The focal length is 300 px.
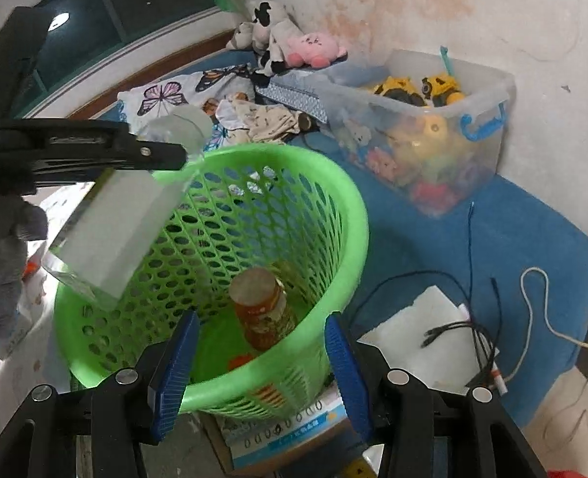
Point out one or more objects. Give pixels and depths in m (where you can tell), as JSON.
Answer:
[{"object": "basket", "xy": [357, 230], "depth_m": 0.190}, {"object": "orange-labelled bottle", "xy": [262, 308], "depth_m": 0.321}, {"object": "clear toy bin", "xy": [430, 142]}, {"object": "blue mat", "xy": [527, 245]}, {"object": "cardboard box", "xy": [288, 435], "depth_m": 0.309}]

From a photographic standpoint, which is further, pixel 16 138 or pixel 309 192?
pixel 309 192

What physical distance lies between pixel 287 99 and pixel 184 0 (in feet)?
4.566

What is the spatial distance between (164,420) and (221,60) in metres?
1.406

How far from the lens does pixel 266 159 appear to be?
0.297 m

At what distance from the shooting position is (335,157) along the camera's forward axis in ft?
2.727

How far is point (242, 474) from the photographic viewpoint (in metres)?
0.284

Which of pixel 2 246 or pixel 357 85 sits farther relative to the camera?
pixel 357 85

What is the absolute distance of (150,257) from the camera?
12.52 inches

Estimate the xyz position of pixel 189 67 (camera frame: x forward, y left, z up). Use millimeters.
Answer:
(1126, 446, 771)

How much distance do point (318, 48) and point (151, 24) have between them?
1412mm

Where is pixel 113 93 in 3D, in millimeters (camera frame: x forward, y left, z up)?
(1229, 917, 770)

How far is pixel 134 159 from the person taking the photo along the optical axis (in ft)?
0.481

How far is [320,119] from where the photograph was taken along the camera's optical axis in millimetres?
851

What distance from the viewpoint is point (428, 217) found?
57.1 cm

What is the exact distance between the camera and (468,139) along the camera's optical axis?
0.445 m

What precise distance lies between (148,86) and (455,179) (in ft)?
3.804

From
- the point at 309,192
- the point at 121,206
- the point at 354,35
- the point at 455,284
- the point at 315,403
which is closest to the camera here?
the point at 121,206
